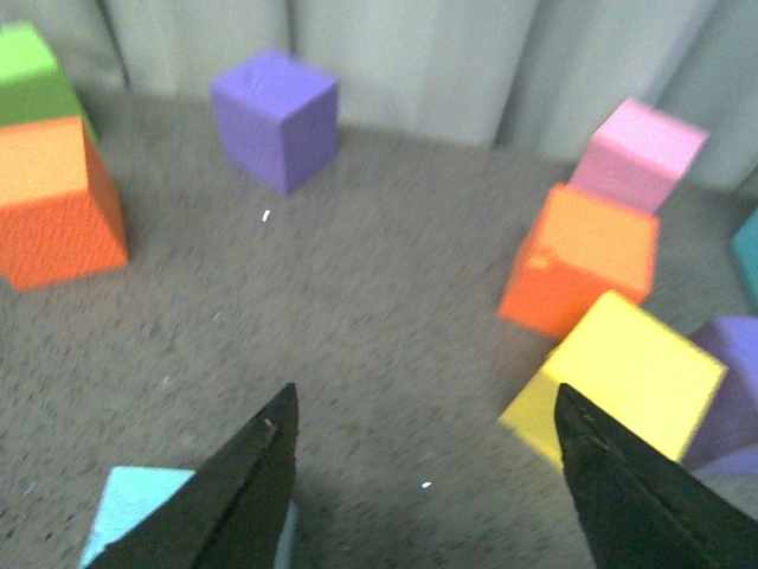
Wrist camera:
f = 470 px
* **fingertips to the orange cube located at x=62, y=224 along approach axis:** 16.4 centimetres
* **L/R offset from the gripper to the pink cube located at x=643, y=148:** 17.0 centimetres right
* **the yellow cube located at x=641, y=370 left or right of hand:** right
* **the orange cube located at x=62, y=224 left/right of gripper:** left
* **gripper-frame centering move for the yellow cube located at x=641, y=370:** 10.7 centimetres right; 6.4 centimetres down
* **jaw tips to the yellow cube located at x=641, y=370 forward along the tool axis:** 8.6 centimetres
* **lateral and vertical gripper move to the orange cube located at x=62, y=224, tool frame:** 18.3 centimetres left; 2.8 centimetres down
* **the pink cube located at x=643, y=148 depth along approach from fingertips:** 24.6 centimetres
